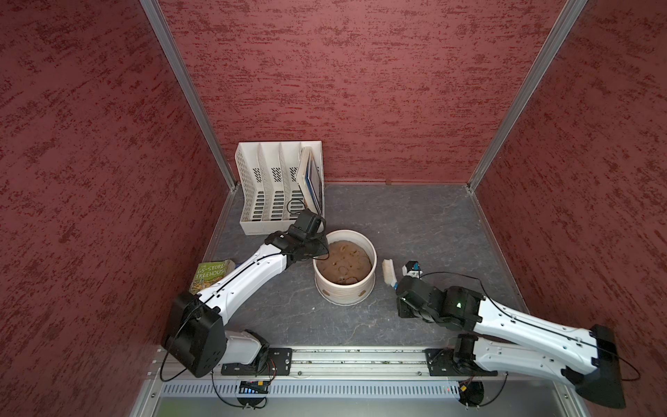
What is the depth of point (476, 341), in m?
0.651
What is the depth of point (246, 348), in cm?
59.4
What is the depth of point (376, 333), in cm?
81.4
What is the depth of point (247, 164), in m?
1.072
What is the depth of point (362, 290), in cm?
78.7
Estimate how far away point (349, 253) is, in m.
0.866
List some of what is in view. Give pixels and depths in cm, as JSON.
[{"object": "aluminium base rail", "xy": [308, 364], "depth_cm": 76.6}]
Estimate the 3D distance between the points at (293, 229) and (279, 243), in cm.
7.1
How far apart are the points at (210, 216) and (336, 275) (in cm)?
63.6
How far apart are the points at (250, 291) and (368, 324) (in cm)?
47.9
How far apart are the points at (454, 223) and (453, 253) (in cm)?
15.6
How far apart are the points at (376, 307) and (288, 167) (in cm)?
67.0
